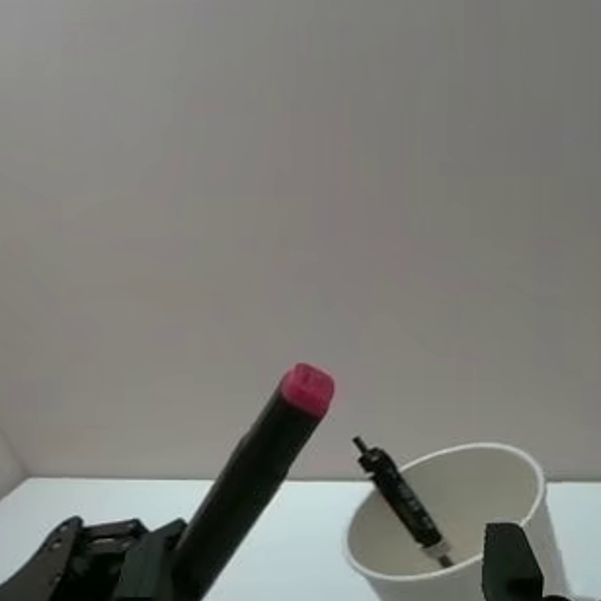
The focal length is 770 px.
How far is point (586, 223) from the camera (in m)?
0.387
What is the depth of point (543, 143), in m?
0.376
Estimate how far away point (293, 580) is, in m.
0.530
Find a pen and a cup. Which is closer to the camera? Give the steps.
Pen: at (254, 457), depth ≈ 19.4 cm
Cup: at (465, 590), depth ≈ 28.0 cm
Comparison: 19.4 < 28.0
Closer to the camera: pen
